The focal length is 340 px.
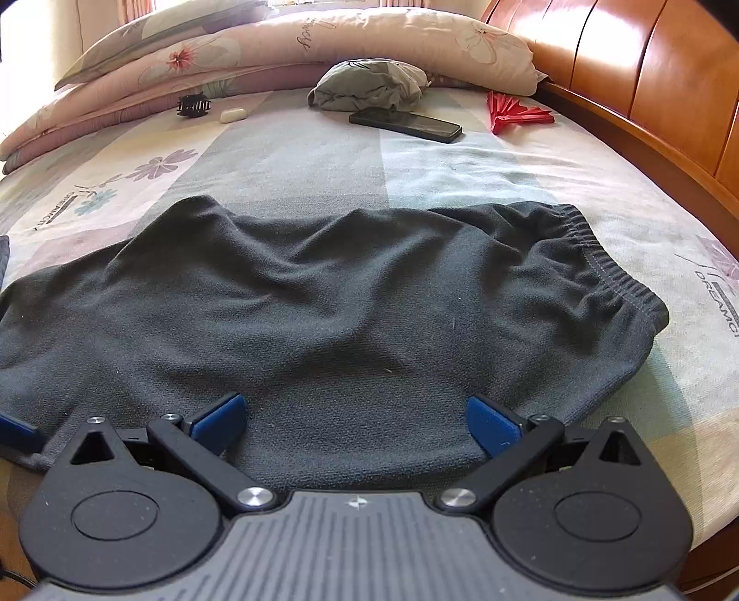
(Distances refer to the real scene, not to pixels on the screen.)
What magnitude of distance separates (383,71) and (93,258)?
0.506 meters

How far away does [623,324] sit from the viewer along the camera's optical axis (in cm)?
14.6

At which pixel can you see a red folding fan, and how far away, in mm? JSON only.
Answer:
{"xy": [517, 116], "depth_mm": 479}

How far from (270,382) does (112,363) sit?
0.098 metres

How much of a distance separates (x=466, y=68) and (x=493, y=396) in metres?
0.811

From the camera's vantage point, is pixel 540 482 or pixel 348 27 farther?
pixel 348 27

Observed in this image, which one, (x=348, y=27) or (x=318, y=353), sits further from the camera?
(x=348, y=27)

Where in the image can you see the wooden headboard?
[646, 70]

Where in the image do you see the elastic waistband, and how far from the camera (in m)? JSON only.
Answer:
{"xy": [614, 278], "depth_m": 0.168}

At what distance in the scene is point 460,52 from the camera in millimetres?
605

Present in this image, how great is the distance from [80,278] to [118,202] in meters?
0.179

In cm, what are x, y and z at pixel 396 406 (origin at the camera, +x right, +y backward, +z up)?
(1.7, -14.6, -3.8)

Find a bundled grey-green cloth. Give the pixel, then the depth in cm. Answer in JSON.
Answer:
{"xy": [370, 88], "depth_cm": 47.3}

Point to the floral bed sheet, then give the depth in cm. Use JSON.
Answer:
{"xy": [485, 167], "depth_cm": 34.4}

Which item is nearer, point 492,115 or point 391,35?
point 492,115

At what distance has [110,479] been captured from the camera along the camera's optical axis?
5.3cm

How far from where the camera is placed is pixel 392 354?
0.540ft

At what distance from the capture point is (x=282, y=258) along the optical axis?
0.720 feet

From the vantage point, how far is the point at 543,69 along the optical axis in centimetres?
70.5

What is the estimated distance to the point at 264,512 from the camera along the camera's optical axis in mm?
53

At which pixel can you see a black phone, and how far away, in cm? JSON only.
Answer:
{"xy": [407, 125], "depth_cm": 42.7}

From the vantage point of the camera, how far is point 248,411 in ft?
0.477

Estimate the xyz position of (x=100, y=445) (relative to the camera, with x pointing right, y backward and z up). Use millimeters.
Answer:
(-72, -71, -35)
